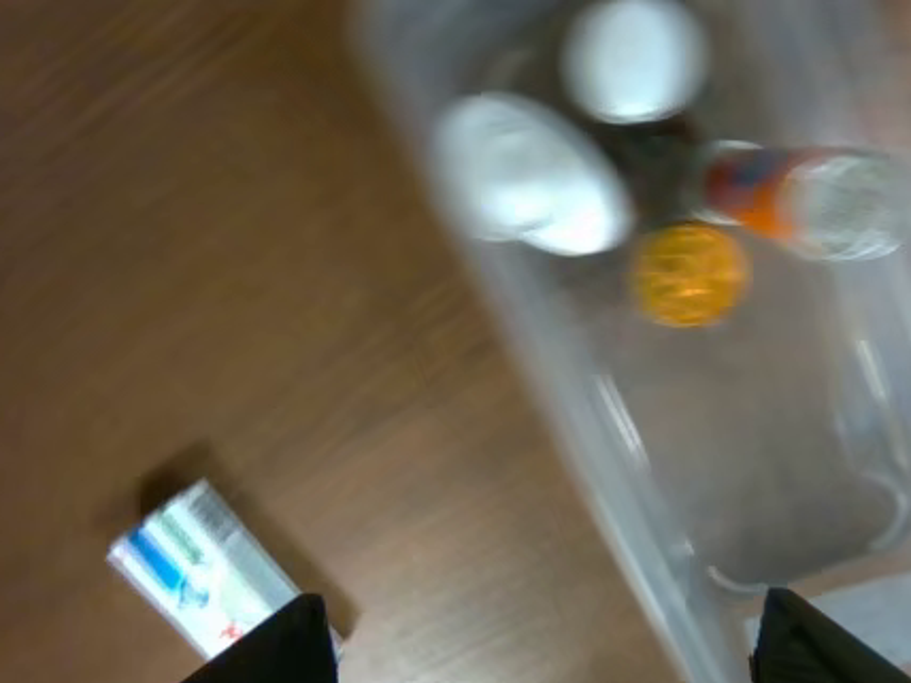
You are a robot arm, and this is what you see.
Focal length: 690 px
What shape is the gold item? The gold item is round, like a coin.
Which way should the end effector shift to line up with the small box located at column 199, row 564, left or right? left
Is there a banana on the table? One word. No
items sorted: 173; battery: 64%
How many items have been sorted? 173 items
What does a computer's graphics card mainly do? It renders images for display.
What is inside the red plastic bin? The bin is clear, not red; it holds several small items.
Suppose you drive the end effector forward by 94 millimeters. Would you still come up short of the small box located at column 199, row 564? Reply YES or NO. YES
